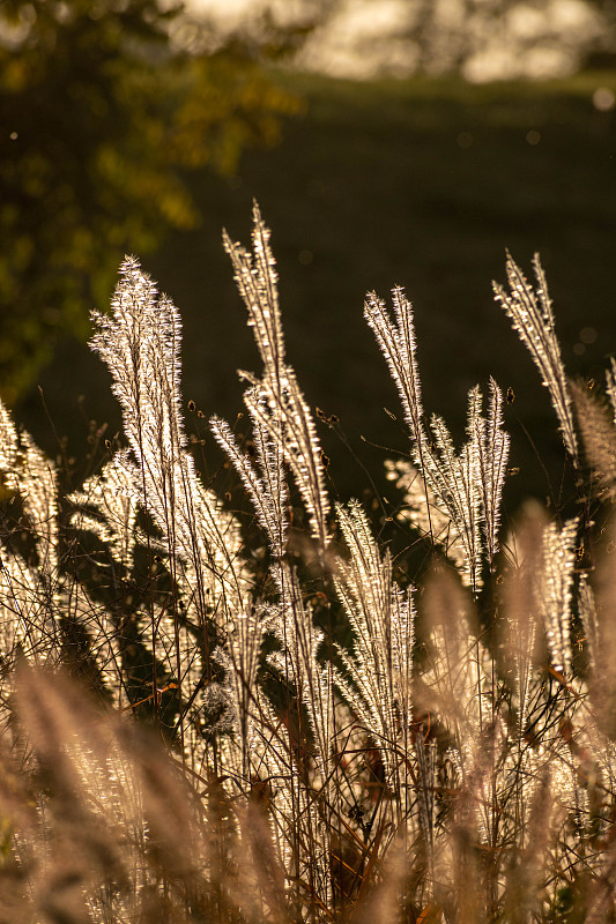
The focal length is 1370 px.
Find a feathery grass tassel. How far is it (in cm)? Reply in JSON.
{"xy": [539, 341], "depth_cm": 146.0}
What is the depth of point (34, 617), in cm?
156.2
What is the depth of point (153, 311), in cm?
148.0
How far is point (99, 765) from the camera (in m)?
1.495
